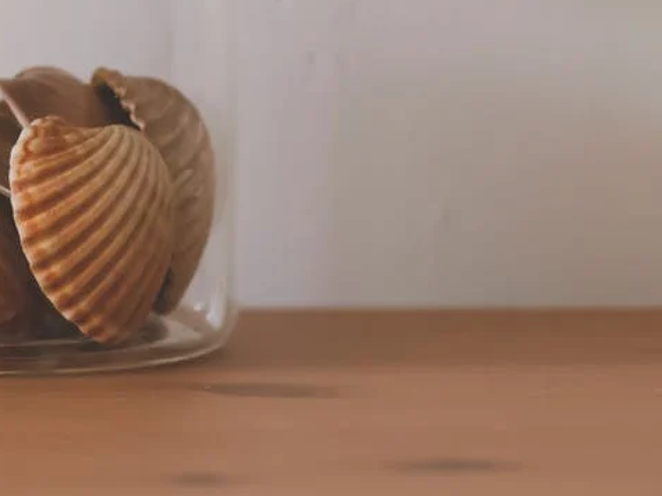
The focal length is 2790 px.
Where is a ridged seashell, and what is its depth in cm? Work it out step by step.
Position in the image: (181, 165)
Endpoints: (151, 78), (187, 287)
Size in the image = sqrt((187 - 151)^2 + (287 - 78)^2) = 212 px
True size ≈ 3.7 cm
Distance from the camera = focal length * true size / size in the image = 2790 * 3.7 / 212 = 48.7 cm
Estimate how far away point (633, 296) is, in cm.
54.7
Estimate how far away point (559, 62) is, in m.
0.541
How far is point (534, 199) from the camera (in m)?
0.546
